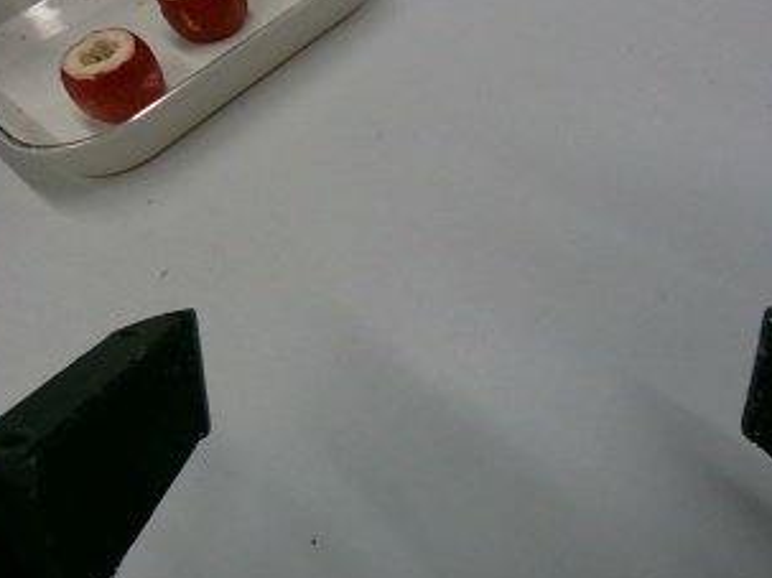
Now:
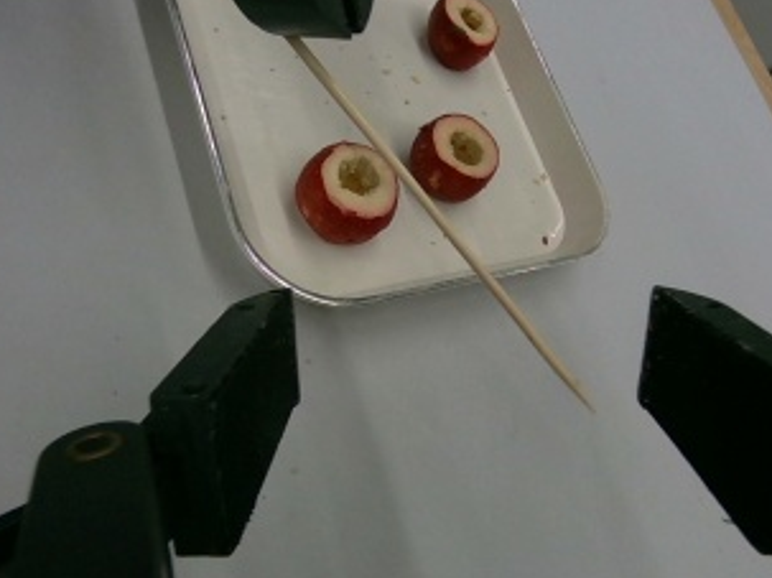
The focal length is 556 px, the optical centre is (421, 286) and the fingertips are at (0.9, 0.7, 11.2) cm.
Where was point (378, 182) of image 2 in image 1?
[117, 45]
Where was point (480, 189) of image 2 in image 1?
out of view
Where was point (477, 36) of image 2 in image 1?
out of view
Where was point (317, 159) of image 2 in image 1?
[61, 65]
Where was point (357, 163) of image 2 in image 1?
[93, 46]
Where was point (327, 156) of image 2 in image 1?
[66, 56]
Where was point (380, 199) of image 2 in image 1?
[122, 51]
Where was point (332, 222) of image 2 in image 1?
[99, 97]
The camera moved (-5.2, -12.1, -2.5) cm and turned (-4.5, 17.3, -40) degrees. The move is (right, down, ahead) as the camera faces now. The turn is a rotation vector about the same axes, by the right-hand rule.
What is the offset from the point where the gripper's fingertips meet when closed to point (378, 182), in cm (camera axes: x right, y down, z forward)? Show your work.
In image 1: (117, 45)
Lens distortion: small
Corrected for the turn = (117, 45) rotated by (4.5, -17.3, 40) degrees = (168, -298)
Disparity in y = -298 − 182 = -480 px
Pixels from centre = -298 − 286 = -584 px
Depth = (focal length × move down − pixels from centre × move ahead) ÷ disparity = (556 × (-12.1) − (-584) × (-2.5)) ÷ (-480) = (-6727.6 − 1460) ÷ (-480) = -8187.6 ÷ (-480) = 17.1 cm
Right of the camera = (x − centre x) × depth ÷ focal length = (378 − 421) × 17.1 ÷ 556 = -1.3 cm
Down from the camera = (y − centre y) × depth ÷ focal length = (182 − 286) × 17.1 ÷ 556 = -3.2 cm
From the fingertips = (right, down, depth) − fingertips = (-1.3, -3.2, 17.1) − (0.9, 0.7, 11.2) = (-2.2, -3.9, 5.9) cm
Between the fingers? no
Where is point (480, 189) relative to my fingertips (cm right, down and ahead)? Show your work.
In image 1: out of view, so can't triangulate
Depth by eye ≈ 19.5 cm
Right of the camera = (x − centre x) × depth ÷ focal length = (480 − 421) × 19.5 ÷ 556 = 2.1 cm
Down from the camera = (y − centre y) × depth ÷ focal length = (189 − 286) × 19.5 ÷ 556 = -3.4 cm
From the fingertips = (right, down, depth) − fingertips = (2.1, -3.4, 19.5) − (0.9, 0.7, 11.2) = (1.2, -4.1, 8.3) cm
Between the fingers? no
